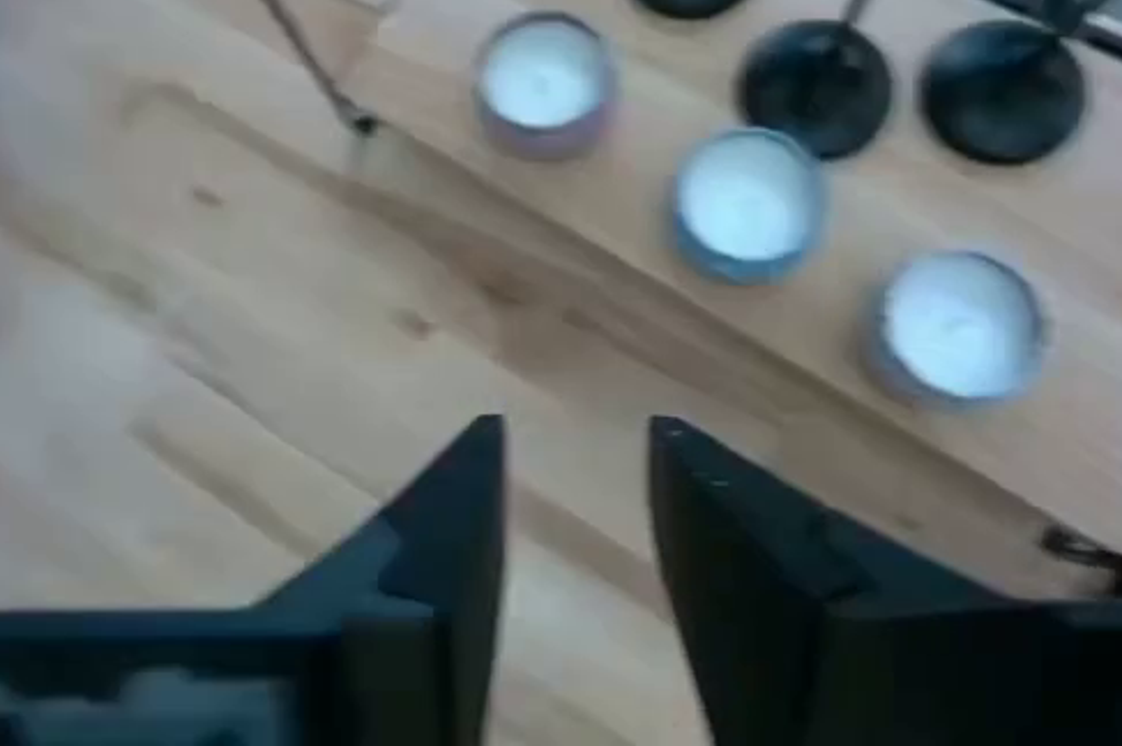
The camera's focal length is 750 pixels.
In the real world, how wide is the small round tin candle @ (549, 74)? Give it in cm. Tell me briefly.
6 centimeters
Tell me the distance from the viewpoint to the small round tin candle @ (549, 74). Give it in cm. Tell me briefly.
Approximately 34 centimeters.
